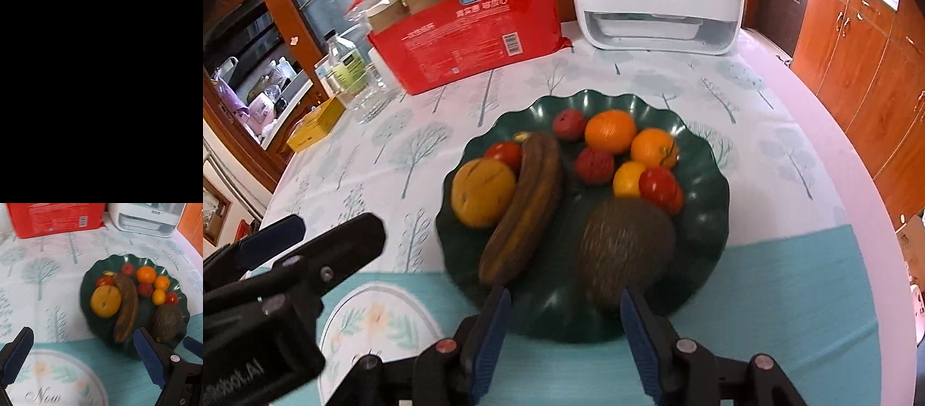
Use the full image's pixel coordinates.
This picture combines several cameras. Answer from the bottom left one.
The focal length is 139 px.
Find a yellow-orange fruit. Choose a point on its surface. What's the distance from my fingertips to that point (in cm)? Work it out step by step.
Where the fingertips would meet: at (81, 327), depth ≈ 13.1 cm
Yellow-orange fruit: at (105, 300), depth ≈ 22.0 cm
Forward = object depth − fingertip depth = 22.0 − 13.1 = 8.9 cm
Right of the fingertips ≈ 3.8 cm
Down from the fingertips ≈ -2.1 cm
Straight-line distance = √(forward² + right² + down²) = √(8.9² + 3.8² + (-2.1)²) = 9.9 cm
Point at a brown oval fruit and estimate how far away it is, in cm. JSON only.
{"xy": [169, 321], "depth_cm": 19.2}
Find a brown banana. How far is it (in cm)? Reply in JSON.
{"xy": [126, 303], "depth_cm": 23.0}
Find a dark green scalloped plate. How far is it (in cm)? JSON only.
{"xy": [182, 297], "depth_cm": 25.6}
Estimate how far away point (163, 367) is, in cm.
6.2
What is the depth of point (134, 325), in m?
0.241
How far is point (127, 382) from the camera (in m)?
0.188
